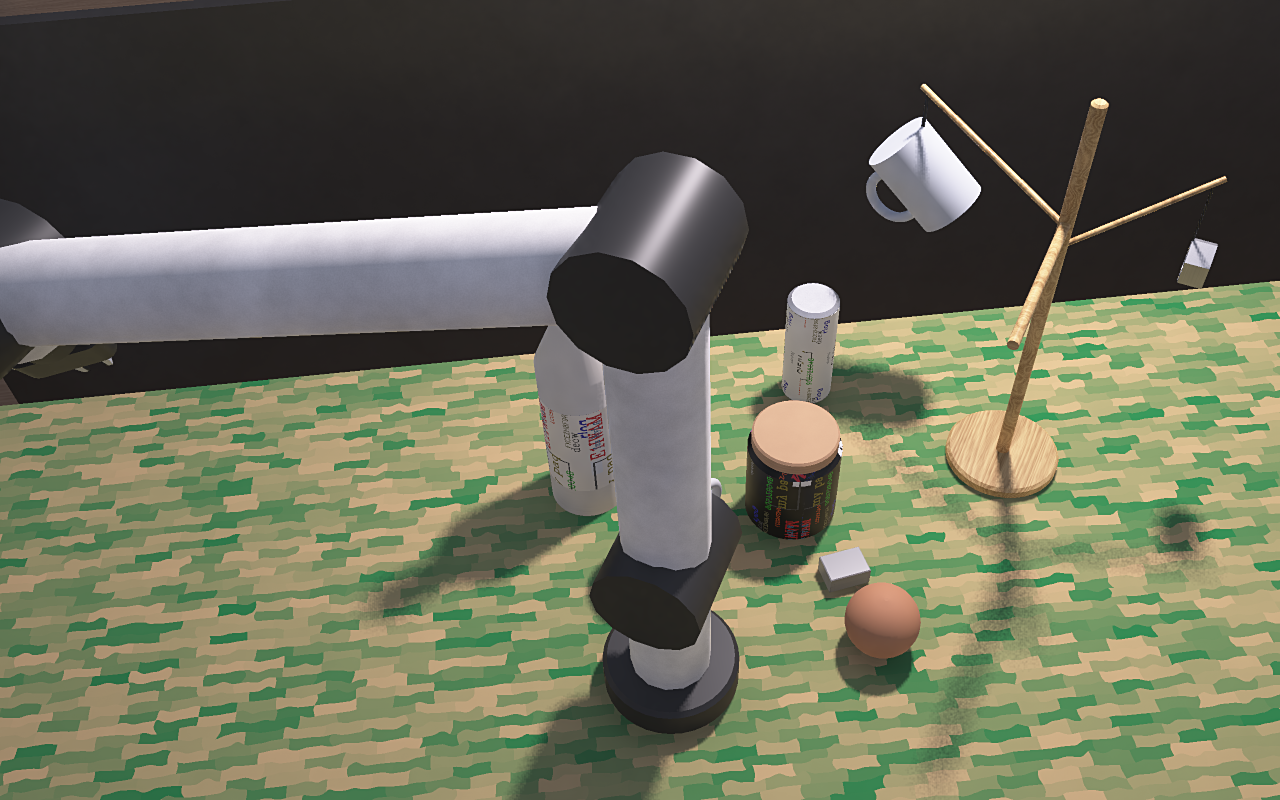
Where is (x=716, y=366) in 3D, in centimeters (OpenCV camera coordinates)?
(8.6, -3.8, 133.4)

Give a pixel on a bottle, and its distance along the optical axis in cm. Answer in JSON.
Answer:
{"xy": [574, 425], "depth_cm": 109.9}

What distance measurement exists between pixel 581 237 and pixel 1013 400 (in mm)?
627

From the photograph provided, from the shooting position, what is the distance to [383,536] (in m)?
1.191

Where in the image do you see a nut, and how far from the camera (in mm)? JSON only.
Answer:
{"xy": [1197, 263], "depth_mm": 1019}

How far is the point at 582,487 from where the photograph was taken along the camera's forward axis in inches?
45.88

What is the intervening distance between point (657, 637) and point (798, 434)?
269mm

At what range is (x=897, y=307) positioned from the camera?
6.051 feet

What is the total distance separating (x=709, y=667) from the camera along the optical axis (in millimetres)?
1037

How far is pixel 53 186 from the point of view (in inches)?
60.45

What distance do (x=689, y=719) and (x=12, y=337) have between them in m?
0.598

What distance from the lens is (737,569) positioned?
3.764ft

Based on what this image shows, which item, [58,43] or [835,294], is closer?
[835,294]

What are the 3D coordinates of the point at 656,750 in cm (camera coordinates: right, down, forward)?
(1.4, 30.1, 102.3)

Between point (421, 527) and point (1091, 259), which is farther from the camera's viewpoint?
point (1091, 259)

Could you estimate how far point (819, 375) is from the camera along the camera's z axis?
125.5 cm

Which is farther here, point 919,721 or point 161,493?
point 161,493

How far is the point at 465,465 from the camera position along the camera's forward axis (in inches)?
49.22

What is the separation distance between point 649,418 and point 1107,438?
0.673 metres
